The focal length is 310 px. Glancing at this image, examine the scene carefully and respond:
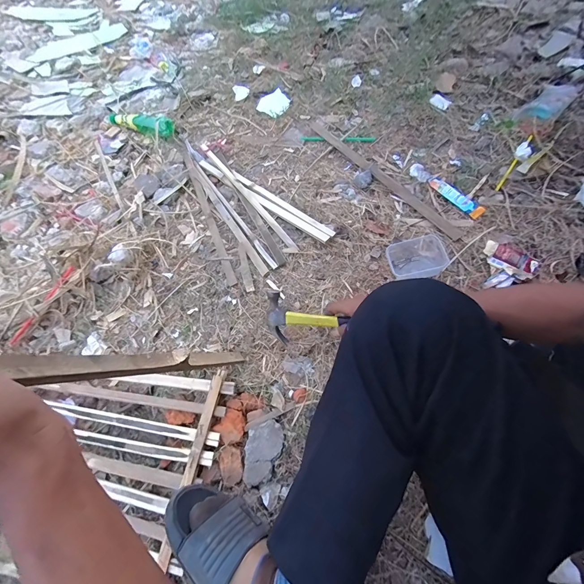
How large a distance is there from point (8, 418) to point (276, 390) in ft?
1.424

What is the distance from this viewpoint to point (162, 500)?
0.483 meters

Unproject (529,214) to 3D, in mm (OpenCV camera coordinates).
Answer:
(514, -169, 666)

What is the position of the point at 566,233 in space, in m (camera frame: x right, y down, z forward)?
(0.576, -0.123, 0.643)

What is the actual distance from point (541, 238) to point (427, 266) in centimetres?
24.6

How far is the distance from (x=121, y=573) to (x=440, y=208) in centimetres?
77.4

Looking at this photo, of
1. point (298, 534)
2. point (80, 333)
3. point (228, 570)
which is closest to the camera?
point (298, 534)

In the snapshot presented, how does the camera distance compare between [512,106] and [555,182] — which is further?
[512,106]

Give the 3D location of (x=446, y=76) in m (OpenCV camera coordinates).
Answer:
(0.449, -0.624, 0.889)

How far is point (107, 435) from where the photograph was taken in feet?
1.839

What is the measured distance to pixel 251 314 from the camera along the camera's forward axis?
2.105 ft

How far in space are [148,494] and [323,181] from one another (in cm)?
74.5

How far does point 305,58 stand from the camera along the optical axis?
1.085 metres

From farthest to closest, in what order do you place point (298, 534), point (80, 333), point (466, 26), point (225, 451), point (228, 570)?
point (466, 26)
point (80, 333)
point (225, 451)
point (228, 570)
point (298, 534)

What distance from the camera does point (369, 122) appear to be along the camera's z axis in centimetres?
87.7

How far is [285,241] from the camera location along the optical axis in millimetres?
714

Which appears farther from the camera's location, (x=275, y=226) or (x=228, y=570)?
(x=275, y=226)

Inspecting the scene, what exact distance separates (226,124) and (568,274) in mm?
967

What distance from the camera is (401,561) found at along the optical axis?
1.440ft

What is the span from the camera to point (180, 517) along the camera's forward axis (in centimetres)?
42.5

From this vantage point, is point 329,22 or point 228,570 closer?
point 228,570

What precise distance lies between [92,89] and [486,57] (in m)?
1.327

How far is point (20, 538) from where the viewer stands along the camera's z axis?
0.146 m
